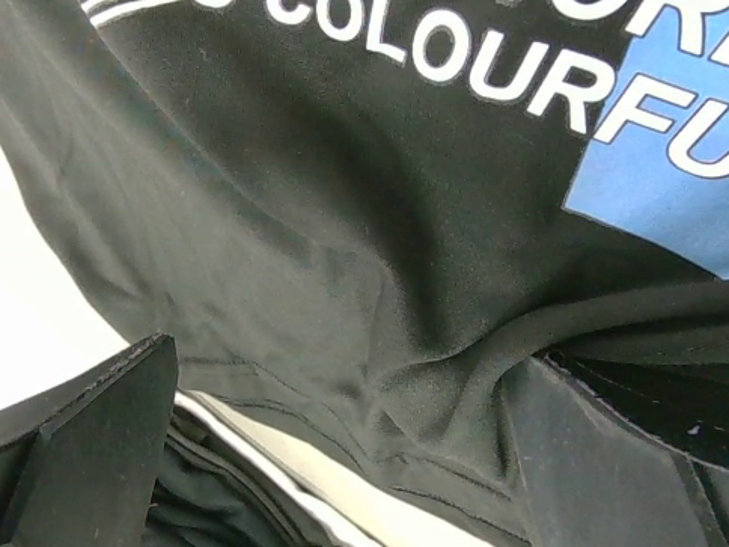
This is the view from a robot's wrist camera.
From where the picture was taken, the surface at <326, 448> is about 0.28 m away.
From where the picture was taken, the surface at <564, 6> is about 0.09 m away.
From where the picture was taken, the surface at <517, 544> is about 0.22 m away.
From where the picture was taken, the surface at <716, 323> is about 0.11 m away.
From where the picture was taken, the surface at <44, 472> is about 0.08 m away.
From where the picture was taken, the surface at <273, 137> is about 0.13 m away.
